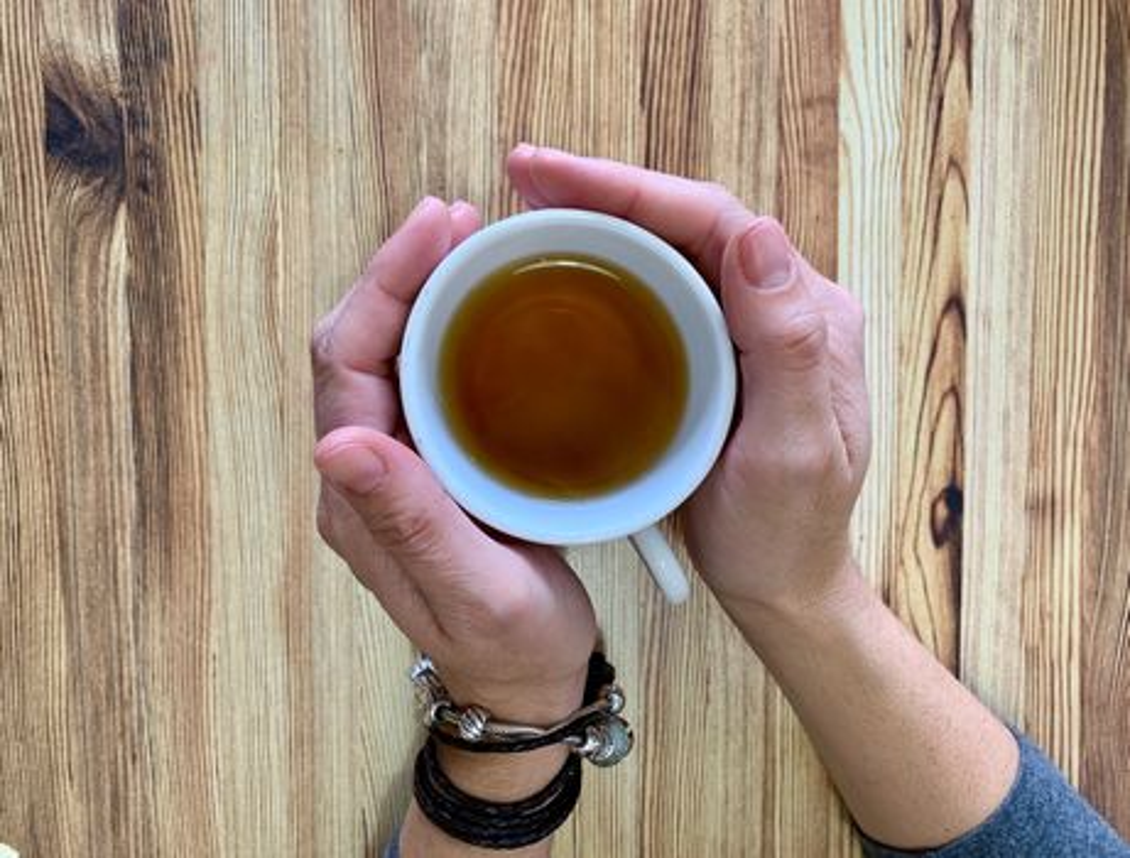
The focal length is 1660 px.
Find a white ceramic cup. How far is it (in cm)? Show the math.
Pixel: (626, 498)
Endpoints: (493, 224), (685, 596)
Span in pixels = sqrt((685 - 493)^2 + (596 - 224)^2) = 419 px
Actual span: about 11.2 cm
Distance from the camera = focal length * actual span / span in pixels = 1660 * 11.2 / 419 = 44.4 cm
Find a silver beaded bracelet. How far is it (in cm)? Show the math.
Pixel: (506, 736)
Endpoints: (422, 709), (633, 739)
Span in pixels = sqrt((633 - 422)^2 + (739 - 709)^2) = 213 px
Actual span: about 6.2 cm
Distance from the camera = focal length * actual span / span in pixels = 1660 * 6.2 / 213 = 48.3 cm
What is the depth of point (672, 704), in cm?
53.3
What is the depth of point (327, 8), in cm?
52.4
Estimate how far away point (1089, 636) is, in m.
0.538
